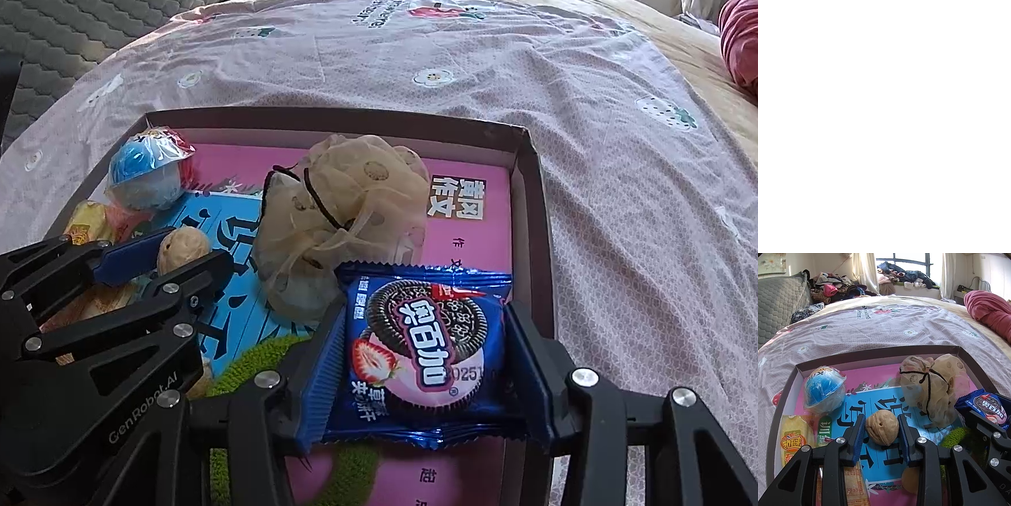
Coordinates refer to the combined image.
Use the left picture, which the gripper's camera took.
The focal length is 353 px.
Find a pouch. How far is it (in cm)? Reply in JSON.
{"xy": [340, 220], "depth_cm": 13.7}
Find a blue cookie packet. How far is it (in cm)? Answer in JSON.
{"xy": [426, 351], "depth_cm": 10.0}
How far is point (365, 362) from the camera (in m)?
0.10
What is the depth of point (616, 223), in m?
0.19
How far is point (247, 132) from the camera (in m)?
0.22
